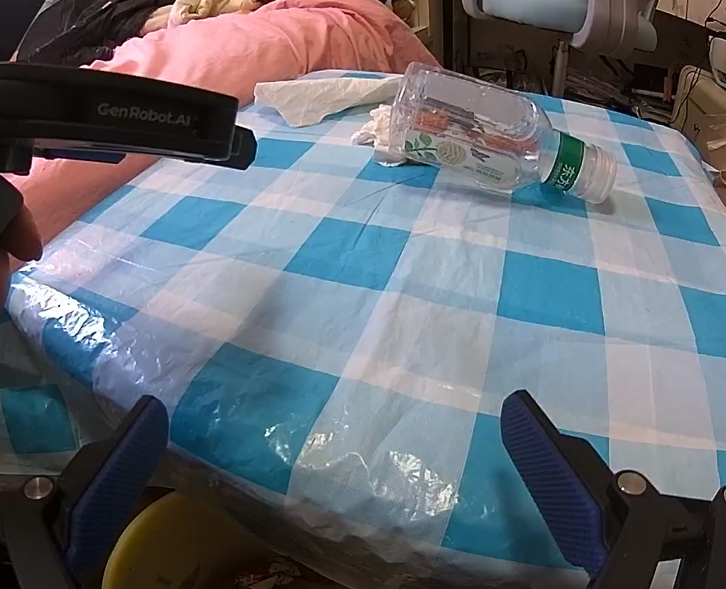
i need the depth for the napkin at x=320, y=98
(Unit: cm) Approximately 38.3 cm
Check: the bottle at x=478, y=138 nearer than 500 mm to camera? Yes
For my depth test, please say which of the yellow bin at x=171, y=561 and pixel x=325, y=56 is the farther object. Pixel x=325, y=56
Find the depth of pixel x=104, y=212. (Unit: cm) Approximately 27.6 cm
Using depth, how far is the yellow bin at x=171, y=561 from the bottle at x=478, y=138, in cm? Approximately 43.0 cm
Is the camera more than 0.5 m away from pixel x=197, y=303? No
